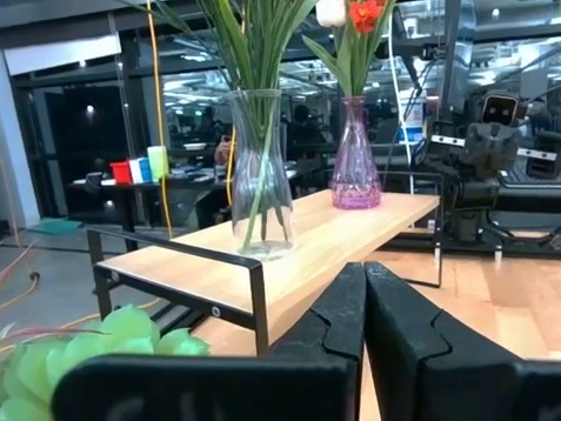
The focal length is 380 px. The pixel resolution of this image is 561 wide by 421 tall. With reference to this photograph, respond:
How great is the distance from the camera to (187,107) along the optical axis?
3711mm

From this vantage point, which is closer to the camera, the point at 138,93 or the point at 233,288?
the point at 233,288

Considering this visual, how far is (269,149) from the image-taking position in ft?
1.08

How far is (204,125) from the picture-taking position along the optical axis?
3.69m

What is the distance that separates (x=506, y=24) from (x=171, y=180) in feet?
9.69

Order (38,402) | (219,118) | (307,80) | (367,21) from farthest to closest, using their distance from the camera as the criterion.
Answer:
(219,118) > (307,80) > (367,21) > (38,402)

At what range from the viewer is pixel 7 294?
2.74 metres

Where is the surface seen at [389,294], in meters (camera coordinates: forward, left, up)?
(0.079, -0.023, -0.018)

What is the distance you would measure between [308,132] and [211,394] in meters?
3.38

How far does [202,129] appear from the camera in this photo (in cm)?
370.0

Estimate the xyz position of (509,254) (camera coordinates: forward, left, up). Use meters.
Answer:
(0.663, -0.423, -0.081)

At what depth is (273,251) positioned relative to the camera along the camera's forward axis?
1.142 ft

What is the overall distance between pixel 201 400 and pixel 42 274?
3.57 meters

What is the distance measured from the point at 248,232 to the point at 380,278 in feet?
0.84

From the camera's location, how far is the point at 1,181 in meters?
4.01

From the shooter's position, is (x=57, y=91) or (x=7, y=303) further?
(x=57, y=91)

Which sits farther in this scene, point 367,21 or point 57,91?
point 57,91

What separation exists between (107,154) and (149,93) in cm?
78.7

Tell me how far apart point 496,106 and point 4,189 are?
4631mm

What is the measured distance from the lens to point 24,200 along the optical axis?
13.746 feet

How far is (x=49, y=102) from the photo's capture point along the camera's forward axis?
407.2 cm

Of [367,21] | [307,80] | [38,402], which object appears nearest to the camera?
[38,402]

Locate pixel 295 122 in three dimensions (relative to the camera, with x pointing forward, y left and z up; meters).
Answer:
(3.359, -0.143, 0.769)
